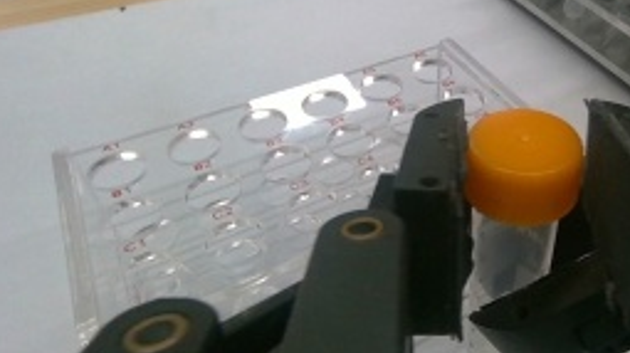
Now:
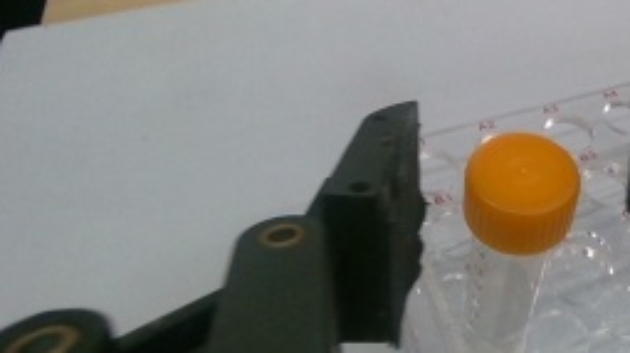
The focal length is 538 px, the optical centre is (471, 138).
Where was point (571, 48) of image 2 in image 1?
[355, 55]
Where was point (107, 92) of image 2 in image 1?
out of view
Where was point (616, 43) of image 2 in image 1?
[398, 47]
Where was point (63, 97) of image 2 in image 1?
out of view
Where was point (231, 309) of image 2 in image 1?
on the gripper
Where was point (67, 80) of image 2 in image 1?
out of view
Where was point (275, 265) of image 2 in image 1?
on the gripper
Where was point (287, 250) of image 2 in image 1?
on the gripper
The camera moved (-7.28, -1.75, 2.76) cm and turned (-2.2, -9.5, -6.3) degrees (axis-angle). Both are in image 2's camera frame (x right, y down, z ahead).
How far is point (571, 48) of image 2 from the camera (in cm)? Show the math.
In image 1: (355, 55)
Lens distortion: small
Corrected for the turn = (355, 55) rotated by (2.2, 9.5, 6.3) degrees = (456, 28)
Shift in x = 456 - 571 = -115 px
Pixels from centre = 456 - 471 = -15 px
Depth = (focal length * move right - pixels from centre * move ahead) / shift = (538 * (-7.28) - (-15) * 2.76) / (-115) = (-3916.64 - (-41.4)) / (-115) = -3875.24 / (-115) = 33.7 cm
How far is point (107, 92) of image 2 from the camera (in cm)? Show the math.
In image 1: out of view, so can't triangulate
Estimated depth ≈ 28.9 cm
